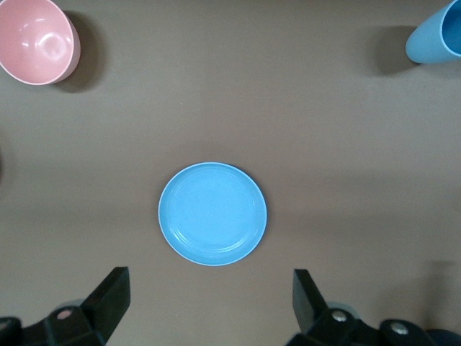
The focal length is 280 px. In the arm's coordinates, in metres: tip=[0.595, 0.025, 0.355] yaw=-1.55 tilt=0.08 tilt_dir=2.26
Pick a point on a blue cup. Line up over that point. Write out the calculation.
Blue cup: pixel (434, 43)
Spot straight below the gripper: (236, 175)
Error right in the image ≈ 0.284 m
Error up in the image ≈ 0.200 m
Image right, in the arm's axes = (cos(yaw), sin(yaw)) = (cos(-1.55), sin(-1.55)) = (0.021, -1.000)
Image up, in the arm's axes = (-sin(yaw), cos(yaw)) = (1.000, 0.021)
Move = error right × image right + error up × image up = 0.284 × (0.021, -1.000) + 0.200 × (1.000, 0.021) = (0.206, -0.280) m
Goal = tip + move = (0.595, 0.025) + (0.206, -0.280) = (0.801, -0.255) m
Length of the move = √(0.206² + (-0.280)²) = 0.348 m
Lined up before the move (within 0.02 m)? 0.348 ≥ 0.02, so no
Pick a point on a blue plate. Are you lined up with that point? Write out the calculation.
Blue plate: pixel (212, 207)
Spot straight below the gripper: (236, 175)
Error right in the image ≈ -0.046 m
Error up in the image ≈ -0.061 m
Image right, in the arm's axes = (cos(yaw), sin(yaw)) = (cos(-1.55), sin(-1.55)) = (0.021, -1.000)
Image up, in the arm's axes = (-sin(yaw), cos(yaw)) = (1.000, 0.021)
Move = error right × image right + error up × image up = -0.046 × (0.021, -1.000) + (-0.061) × (1.000, 0.021) = (-0.062, 0.045) m
Goal = tip + move = (0.595, 0.025) + (-0.062, 0.045) = (0.533, 0.070) m
Length of the move = √((-0.062)² + 0.045²) = 0.077 m
Lined up (within 0.02 m)? 0.077 ≥ 0.02, so no
